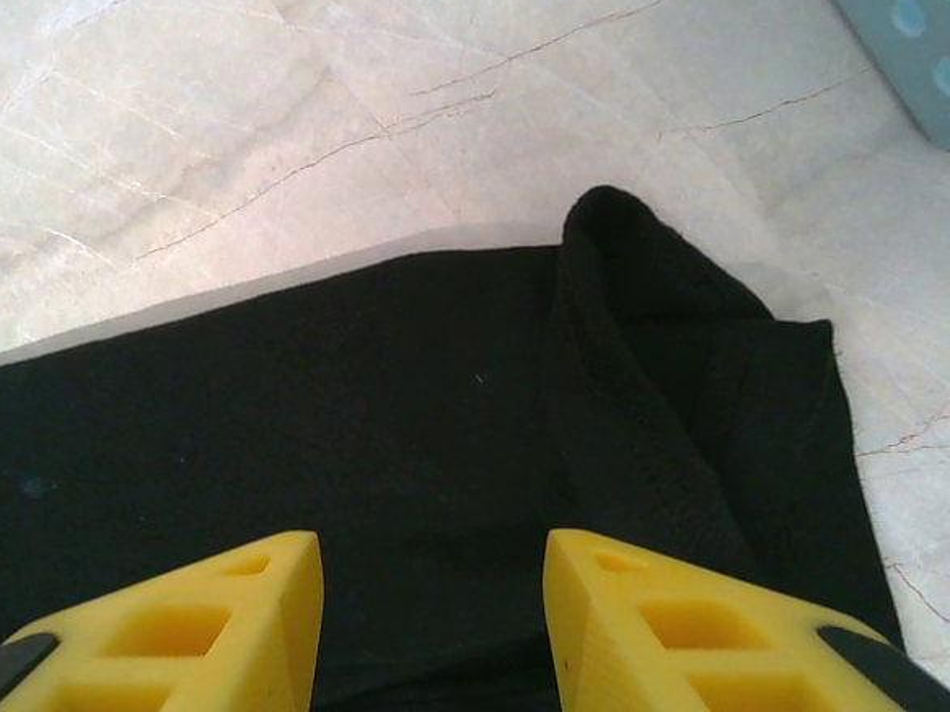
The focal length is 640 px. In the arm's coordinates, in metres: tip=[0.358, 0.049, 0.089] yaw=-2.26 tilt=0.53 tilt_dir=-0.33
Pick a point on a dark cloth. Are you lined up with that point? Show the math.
Dark cloth: pixel (431, 409)
Where the gripper would land: (487, 471)
Offset right in the picture: about -0.014 m
Offset up in the picture: about 0.016 m
Picture right, in the arm's axes = (cos(yaw), sin(yaw)) = (cos(-2.26), sin(-2.26)) = (-0.636, -0.772)
Picture up, in the arm's axes = (-sin(yaw), cos(yaw)) = (0.772, -0.636)
Move = offset right * picture right + offset up * picture up = -0.014 * (-0.636, -0.772) + 0.016 * (0.772, -0.636) = (0.021, 0.001) m
Target = tip + move = (0.358, 0.049) + (0.021, 0.001) = (0.379, 0.050) m
Length of the move = sqrt(0.021^2 + 0.001^2) = 0.021 m
Lined up (within 0.02 m)? 0.021 >= 0.02, so no
